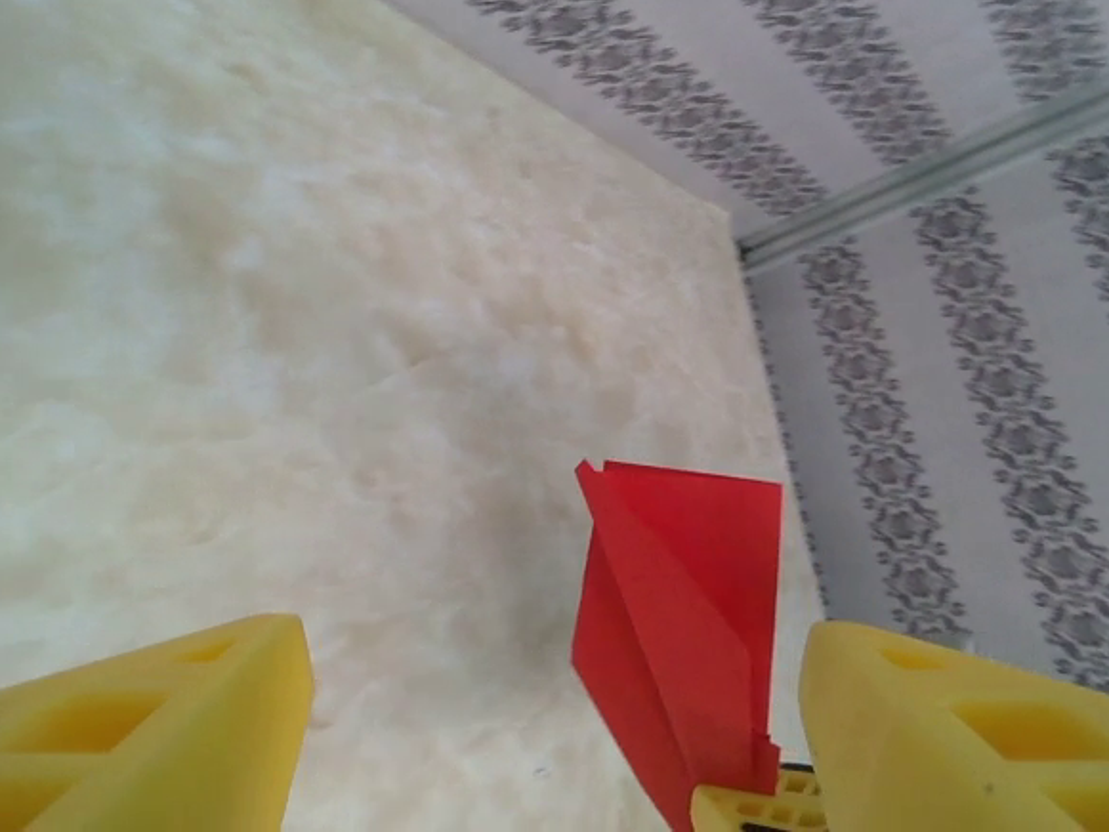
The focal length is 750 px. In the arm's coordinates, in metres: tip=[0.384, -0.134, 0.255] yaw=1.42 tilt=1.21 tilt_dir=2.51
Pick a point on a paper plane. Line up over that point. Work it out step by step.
Paper plane: at (686, 623)
Going straight down, the gripper lands: left of the image
Offset right in the image ≈ 0.173 m
Offset up in the image ≈ 0.045 m
Image right, in the arm's axes = (cos(yaw), sin(yaw)) = (cos(1.42), sin(1.42)) = (0.150, 0.989)
Image up, in the arm's axes = (-sin(yaw), cos(yaw)) = (-0.989, 0.150)
Move = offset right · image right + offset up · image up = 0.173 · (0.150, 0.989) + 0.045 · (-0.989, 0.150) = (-0.019, 0.178) m
New position = tip + move = (0.384, -0.134) + (-0.019, 0.178) = (0.365, 0.044) m
Distance to move = √((-0.019)² + 0.178²) = 0.179 m
Lined up to begin with (within 0.02 m)? 0.179 ≥ 0.02, so no
